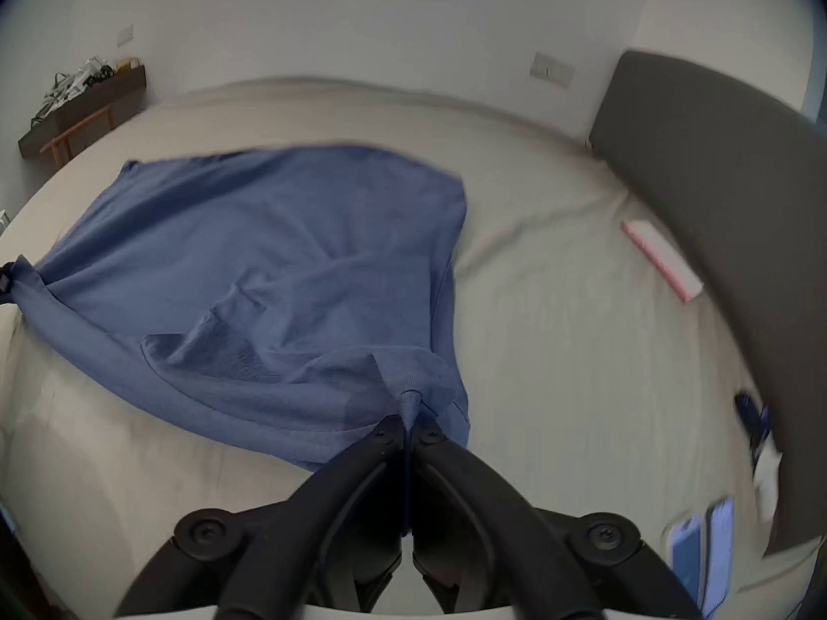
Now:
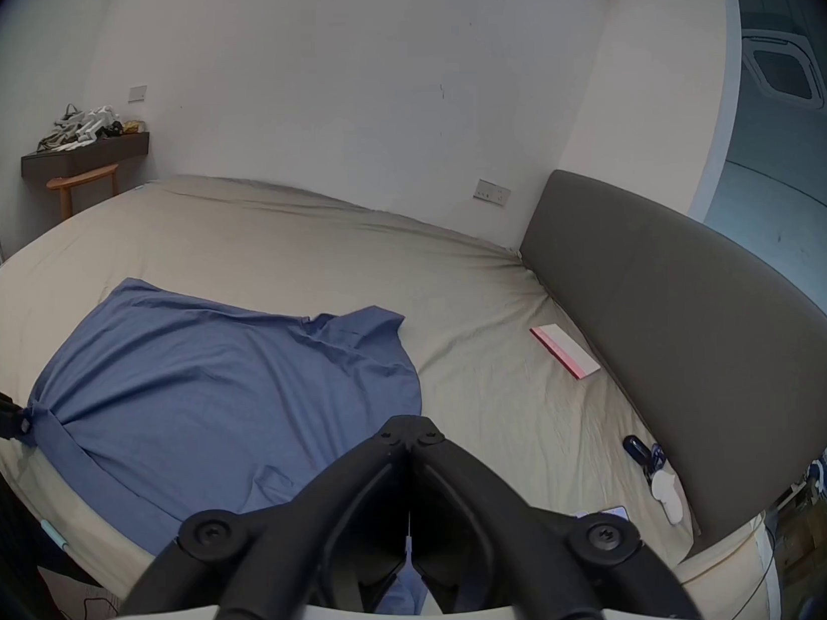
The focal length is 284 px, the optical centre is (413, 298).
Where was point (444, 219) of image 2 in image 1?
[496, 99]
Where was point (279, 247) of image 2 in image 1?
[279, 126]
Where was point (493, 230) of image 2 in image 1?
[556, 114]
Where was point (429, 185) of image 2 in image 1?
[475, 59]
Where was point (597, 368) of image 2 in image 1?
[701, 290]
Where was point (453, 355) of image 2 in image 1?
[524, 243]
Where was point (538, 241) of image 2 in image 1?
[613, 129]
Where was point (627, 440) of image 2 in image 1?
[739, 398]
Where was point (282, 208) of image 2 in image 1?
[293, 94]
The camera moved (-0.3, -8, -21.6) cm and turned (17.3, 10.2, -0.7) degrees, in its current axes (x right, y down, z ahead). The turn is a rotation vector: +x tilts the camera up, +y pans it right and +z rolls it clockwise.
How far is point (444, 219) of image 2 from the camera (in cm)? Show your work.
Same point in image 1: (496, 99)
Lens distortion: too large to triangulate
Depth ≈ 140.0 cm
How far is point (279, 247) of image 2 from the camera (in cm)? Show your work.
Same point in image 1: (279, 126)
Lens distortion: too large to triangulate
Depth ≈ 77.6 cm
